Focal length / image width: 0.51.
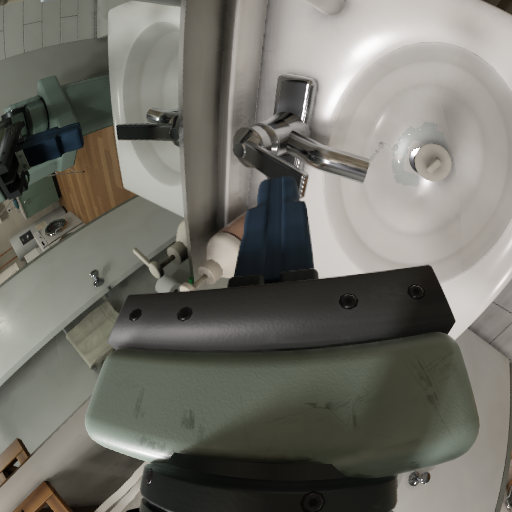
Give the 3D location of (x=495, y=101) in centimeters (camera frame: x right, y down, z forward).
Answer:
(27.5, -17.7, 17.3)

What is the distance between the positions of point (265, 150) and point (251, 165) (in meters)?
0.025

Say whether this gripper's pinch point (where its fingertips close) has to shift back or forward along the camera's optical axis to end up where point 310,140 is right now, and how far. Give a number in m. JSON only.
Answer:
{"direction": "forward", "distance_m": 0.097}

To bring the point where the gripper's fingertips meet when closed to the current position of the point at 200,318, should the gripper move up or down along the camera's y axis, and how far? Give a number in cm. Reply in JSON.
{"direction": "down", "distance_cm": 5.0}

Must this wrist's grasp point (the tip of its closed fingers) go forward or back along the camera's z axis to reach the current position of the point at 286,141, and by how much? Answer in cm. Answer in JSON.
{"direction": "forward", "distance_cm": 11.1}

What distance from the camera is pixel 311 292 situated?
0.065 m

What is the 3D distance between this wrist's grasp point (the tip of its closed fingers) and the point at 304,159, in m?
0.125

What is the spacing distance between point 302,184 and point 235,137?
98mm

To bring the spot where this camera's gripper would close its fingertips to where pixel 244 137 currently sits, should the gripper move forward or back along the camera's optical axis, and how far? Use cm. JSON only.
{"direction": "forward", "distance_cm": 8.2}

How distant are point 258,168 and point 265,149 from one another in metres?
0.019

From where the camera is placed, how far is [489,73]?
0.475 ft

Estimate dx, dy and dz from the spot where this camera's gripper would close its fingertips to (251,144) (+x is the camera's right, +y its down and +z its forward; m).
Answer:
(-0.019, -0.068, 0.075)

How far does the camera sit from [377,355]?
4.7 cm

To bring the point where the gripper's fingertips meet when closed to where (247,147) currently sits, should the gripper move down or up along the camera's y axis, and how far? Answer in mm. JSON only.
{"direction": "up", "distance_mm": 67}

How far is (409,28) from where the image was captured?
6.38 inches

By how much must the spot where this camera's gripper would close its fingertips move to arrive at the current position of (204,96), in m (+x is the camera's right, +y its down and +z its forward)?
(-0.072, -0.145, 0.103)

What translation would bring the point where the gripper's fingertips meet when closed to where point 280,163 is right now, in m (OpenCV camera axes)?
(0.005, -0.040, 0.050)

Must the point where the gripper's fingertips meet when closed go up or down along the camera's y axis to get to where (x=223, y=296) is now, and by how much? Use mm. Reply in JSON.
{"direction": "down", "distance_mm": 44}

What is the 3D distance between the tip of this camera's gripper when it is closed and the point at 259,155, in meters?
0.089

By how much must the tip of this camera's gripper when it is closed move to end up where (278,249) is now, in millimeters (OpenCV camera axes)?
(-6, 31, -54)
